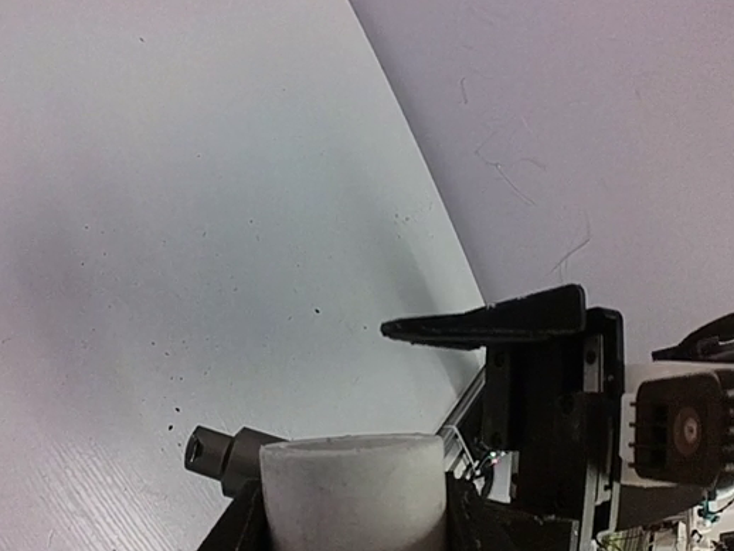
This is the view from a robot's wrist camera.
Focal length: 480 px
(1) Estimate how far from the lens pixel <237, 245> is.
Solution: 0.485 metres
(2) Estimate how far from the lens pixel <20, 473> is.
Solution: 0.272 metres
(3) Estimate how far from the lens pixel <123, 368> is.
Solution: 0.362 metres
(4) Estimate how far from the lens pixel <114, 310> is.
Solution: 0.368 metres
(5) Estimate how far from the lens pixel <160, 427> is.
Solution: 0.373 metres
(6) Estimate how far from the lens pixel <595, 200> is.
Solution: 0.726 metres
